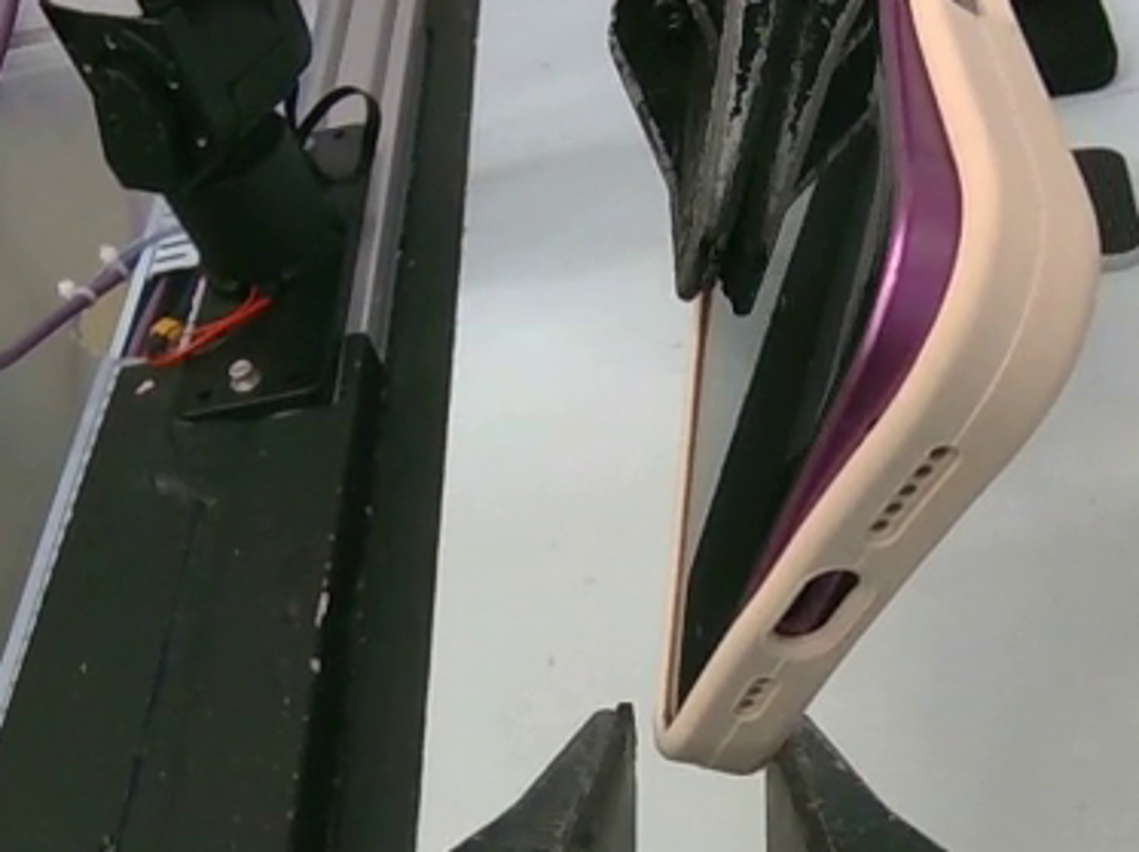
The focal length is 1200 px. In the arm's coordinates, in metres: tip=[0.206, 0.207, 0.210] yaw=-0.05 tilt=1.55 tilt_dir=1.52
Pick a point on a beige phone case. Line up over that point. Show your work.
Beige phone case: at (1009, 331)
Spot straight below the gripper: (697, 734)
Error right in the image ≈ 0.034 m
Error up in the image ≈ -0.005 m, after correcting for the viewing angle (in raw pixels, the point is above the landing spot)
Image right, in the arm's axes = (cos(yaw), sin(yaw)) = (cos(-0.05), sin(-0.05)) = (0.999, -0.050)
Image up, in the arm's axes = (-sin(yaw), cos(yaw)) = (0.050, 0.999)
Move = error right · image right + error up · image up = 0.034 · (0.999, -0.050) + (-0.005) · (0.050, 0.999) = (0.034, -0.007) m
New position = tip + move = (0.206, 0.207) + (0.034, -0.007) = (0.240, 0.200) m
Length of the move = √(0.034² + (-0.007)²) = 0.035 m
Lined up to begin with (within 0.02 m)? 0.035 ≥ 0.02, so no
